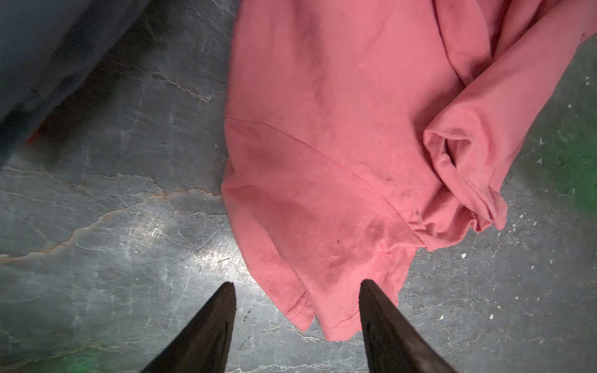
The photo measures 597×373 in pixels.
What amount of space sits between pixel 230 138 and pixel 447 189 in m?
0.209

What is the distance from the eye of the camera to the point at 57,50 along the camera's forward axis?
7.5 cm

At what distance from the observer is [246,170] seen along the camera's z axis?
0.480ft

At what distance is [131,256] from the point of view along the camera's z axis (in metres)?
0.133

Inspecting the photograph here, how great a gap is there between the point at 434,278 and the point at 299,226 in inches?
6.98

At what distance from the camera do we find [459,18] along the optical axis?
18.8 cm

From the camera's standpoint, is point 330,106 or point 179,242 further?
point 330,106

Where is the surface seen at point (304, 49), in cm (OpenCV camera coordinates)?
(0.5, -8.8, 15.3)

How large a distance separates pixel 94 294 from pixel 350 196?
0.185 metres

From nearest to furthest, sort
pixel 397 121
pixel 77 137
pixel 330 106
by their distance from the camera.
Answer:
pixel 77 137
pixel 330 106
pixel 397 121

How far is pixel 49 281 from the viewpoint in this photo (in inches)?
4.76

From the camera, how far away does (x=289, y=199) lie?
0.533 ft

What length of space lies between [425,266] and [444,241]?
0.037 m

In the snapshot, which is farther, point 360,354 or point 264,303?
point 360,354

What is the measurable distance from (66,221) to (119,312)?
62 millimetres

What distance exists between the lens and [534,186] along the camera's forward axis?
0.903ft

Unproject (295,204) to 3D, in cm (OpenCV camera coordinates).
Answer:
(-0.2, 1.9, 16.4)

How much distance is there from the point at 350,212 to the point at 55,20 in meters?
0.185

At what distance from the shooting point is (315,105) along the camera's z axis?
0.527 feet

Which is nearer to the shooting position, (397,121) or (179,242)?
(179,242)

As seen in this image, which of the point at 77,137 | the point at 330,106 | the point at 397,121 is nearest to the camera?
the point at 77,137

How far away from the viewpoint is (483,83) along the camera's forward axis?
0.571 feet

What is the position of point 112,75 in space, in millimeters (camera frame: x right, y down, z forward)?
(-107, -56, 121)
